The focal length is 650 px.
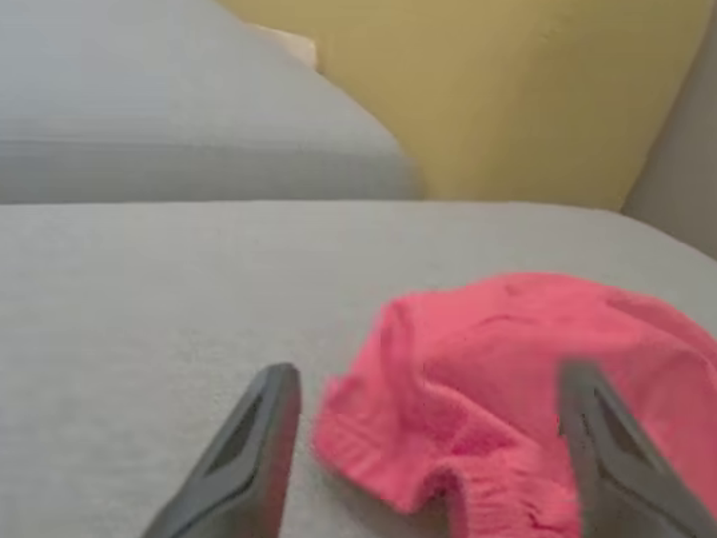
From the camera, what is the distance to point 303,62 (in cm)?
102.5

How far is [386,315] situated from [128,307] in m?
0.122

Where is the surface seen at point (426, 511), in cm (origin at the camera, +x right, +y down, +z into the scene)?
(2.4, 8.8, 22.8)

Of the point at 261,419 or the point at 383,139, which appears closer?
the point at 261,419

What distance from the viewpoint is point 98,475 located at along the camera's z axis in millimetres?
212

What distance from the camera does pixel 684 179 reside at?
875 mm

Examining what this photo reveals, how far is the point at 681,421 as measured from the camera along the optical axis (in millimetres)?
233

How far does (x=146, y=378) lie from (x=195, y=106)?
451mm

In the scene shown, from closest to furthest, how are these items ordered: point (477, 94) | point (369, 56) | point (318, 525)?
point (318, 525) < point (477, 94) < point (369, 56)

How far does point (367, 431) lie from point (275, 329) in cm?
9.9

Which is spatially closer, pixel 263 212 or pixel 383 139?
pixel 263 212

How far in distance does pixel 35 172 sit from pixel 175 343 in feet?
1.111

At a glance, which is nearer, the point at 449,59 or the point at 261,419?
the point at 261,419

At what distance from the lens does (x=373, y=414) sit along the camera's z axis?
21.9cm

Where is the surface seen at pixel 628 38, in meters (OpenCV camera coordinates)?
(0.307, -0.264, 0.738)

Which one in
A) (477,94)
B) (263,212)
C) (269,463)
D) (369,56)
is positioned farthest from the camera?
(369,56)

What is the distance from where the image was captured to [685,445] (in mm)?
232

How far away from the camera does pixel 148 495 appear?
209 mm

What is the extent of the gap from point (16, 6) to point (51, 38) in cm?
9.6

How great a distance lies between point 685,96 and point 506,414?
0.812m

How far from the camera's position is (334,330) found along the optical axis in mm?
314

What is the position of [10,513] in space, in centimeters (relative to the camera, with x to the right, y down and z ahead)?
(-10.2, 7.2, 19.4)

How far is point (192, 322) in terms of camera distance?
295 mm
